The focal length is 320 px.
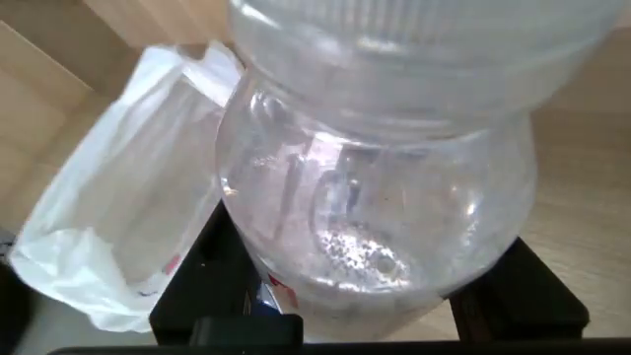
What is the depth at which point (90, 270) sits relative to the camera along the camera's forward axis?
1.016 feet

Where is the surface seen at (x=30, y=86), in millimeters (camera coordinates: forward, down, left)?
(673, -192, 599)

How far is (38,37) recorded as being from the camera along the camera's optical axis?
66.8cm

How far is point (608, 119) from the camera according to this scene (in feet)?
0.972

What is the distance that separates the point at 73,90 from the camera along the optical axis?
2.405 ft

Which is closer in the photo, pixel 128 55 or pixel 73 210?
pixel 73 210

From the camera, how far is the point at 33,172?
61.9 cm

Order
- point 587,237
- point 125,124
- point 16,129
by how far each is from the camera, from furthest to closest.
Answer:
1. point 16,129
2. point 125,124
3. point 587,237

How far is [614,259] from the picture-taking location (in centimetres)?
24.2

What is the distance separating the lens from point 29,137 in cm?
68.5

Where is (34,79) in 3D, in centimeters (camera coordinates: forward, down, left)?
(67.8, -20.8, 59.5)

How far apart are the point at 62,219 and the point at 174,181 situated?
0.144 m

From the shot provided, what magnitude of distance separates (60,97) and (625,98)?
0.967 m

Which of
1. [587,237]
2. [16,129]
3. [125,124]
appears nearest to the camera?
[587,237]

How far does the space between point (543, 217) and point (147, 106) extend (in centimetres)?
45.3

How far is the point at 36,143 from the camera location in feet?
2.199

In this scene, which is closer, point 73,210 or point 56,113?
point 73,210

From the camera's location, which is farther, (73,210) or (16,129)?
(16,129)

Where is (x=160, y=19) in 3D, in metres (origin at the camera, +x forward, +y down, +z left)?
(0.667, -0.330, 0.321)

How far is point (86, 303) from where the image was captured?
34.3cm

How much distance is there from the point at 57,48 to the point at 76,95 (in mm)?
102

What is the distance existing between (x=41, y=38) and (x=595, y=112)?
0.948 meters

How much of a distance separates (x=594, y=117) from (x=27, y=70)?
95.4 cm
